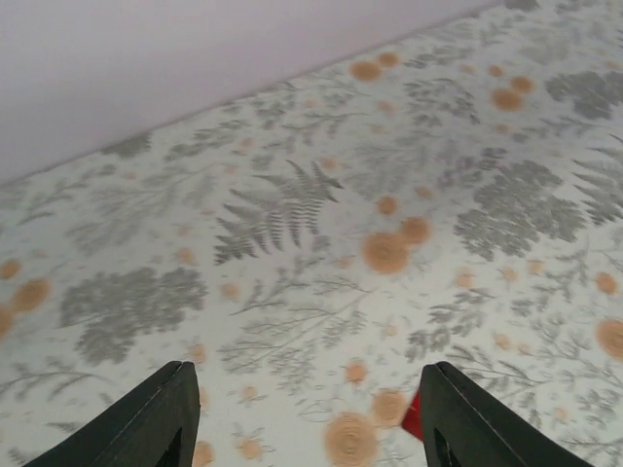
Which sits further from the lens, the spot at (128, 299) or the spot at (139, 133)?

It's the spot at (139, 133).

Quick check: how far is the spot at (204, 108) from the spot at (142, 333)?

10.8 inches or so.

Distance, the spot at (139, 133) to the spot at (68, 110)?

Close to 3.2 inches.

